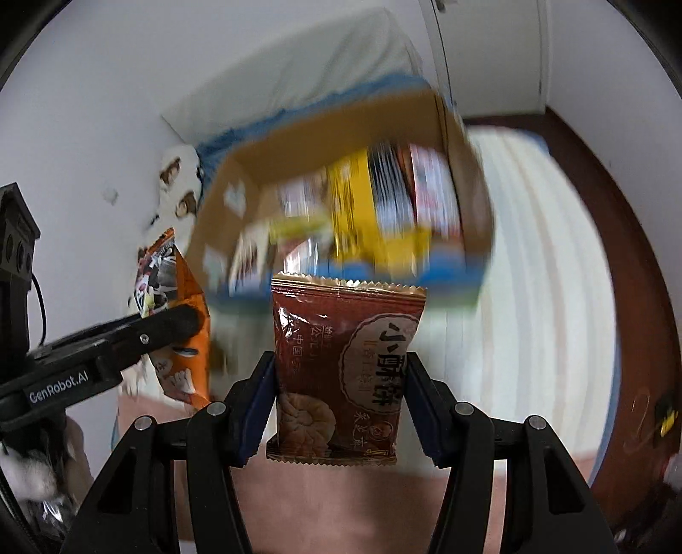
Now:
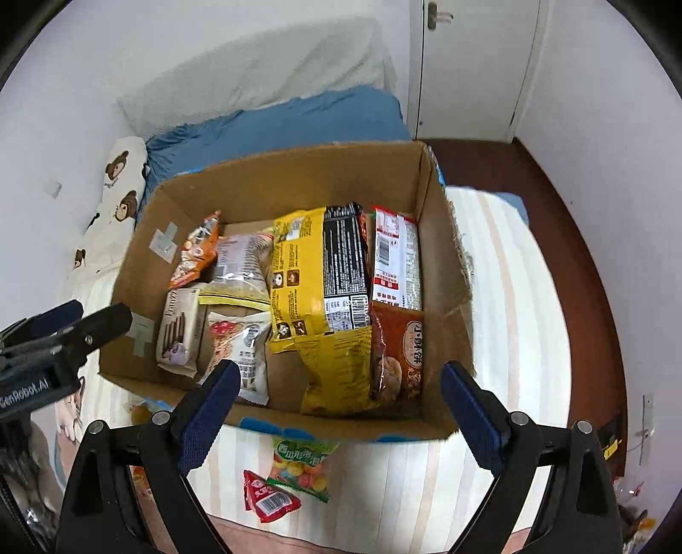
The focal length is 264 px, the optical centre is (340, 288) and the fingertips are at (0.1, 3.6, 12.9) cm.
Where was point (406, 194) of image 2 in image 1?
[433, 134]
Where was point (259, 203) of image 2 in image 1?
[314, 156]
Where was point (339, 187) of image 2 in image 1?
[377, 136]
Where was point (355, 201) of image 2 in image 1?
[391, 142]
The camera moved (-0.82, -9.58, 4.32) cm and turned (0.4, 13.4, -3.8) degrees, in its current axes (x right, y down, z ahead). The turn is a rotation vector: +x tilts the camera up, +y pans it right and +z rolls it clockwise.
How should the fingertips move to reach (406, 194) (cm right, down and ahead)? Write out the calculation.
Same point in image 1: (433, 134)
Lens distortion: too large to triangulate
Depth ≈ 26.6 cm
Right of the camera ≈ 7.1 cm
Down from the camera ≈ -10.1 cm
From the fingertips = (right, down, depth) − fingertips = (7.1, -10.1, 26.6) − (0.1, 3.6, 12.9) = (7.0, -13.7, 13.7) cm
Between the fingers? no
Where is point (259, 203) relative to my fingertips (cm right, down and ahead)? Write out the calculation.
Same point in image 1: (314, 156)
Lens distortion: too large to triangulate
Depth ≈ 30.9 cm
Right of the camera ≈ -10.2 cm
Down from the camera ≈ -10.7 cm
From the fingertips = (right, down, depth) − fingertips = (-10.2, -10.7, 30.9) − (0.1, 3.6, 12.9) = (-10.3, -14.3, 18.0) cm
Between the fingers? no
